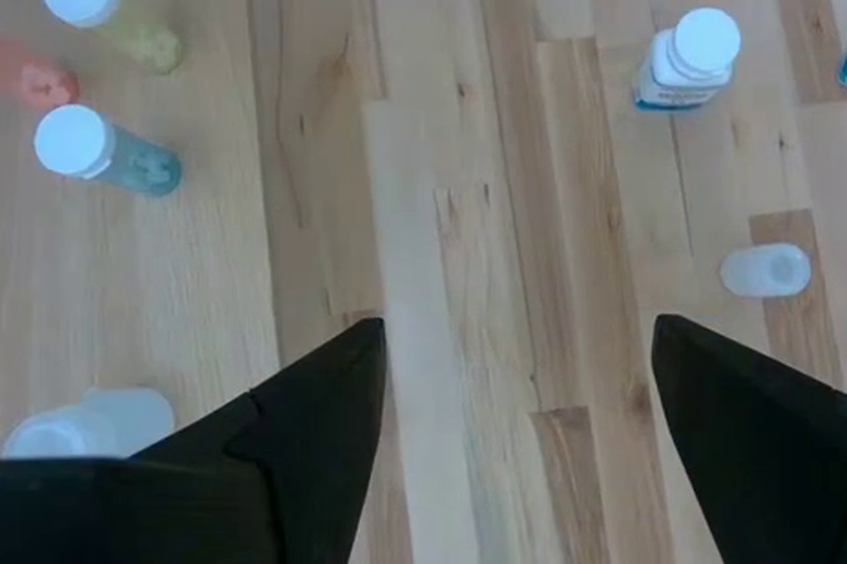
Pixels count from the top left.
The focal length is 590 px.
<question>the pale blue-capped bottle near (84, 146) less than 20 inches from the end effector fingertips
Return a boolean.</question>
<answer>true</answer>
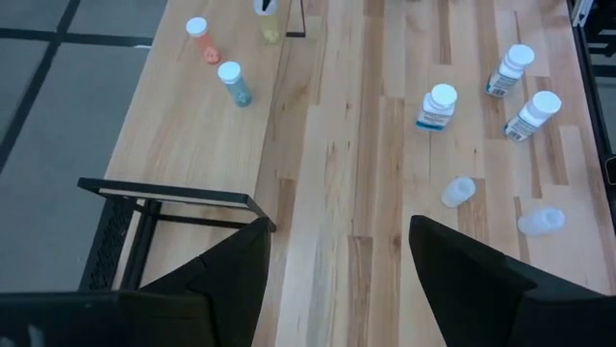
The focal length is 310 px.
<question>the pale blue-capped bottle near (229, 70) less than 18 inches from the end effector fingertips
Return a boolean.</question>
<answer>true</answer>
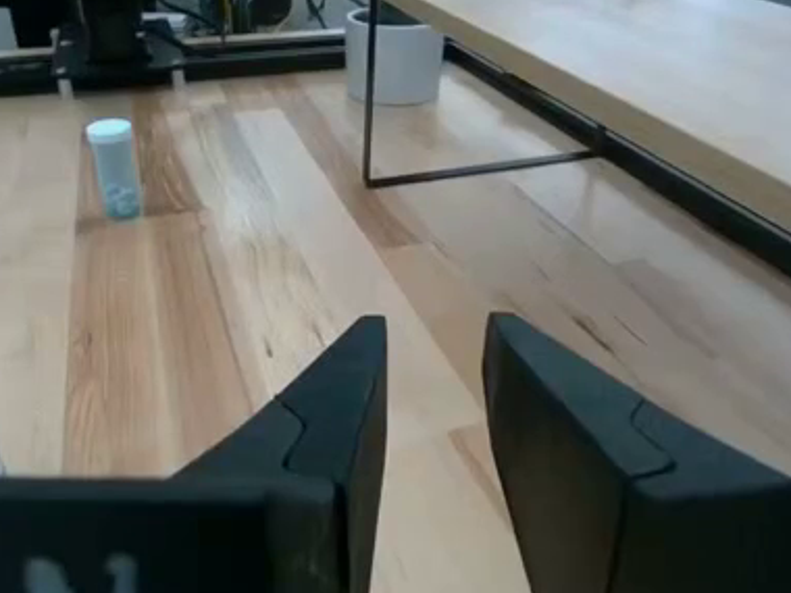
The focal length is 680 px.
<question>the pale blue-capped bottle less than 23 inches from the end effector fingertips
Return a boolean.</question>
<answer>true</answer>
